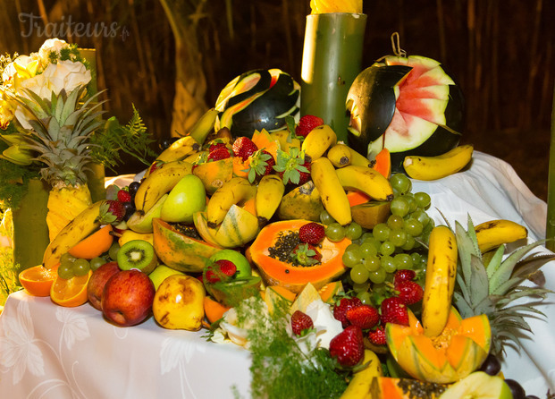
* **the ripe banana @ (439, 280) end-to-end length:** 15 cm.
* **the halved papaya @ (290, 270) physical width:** 11 cm.
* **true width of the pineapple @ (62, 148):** 11 cm.
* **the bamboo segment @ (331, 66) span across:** 11 cm.
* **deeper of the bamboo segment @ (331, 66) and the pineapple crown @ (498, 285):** The bamboo segment.
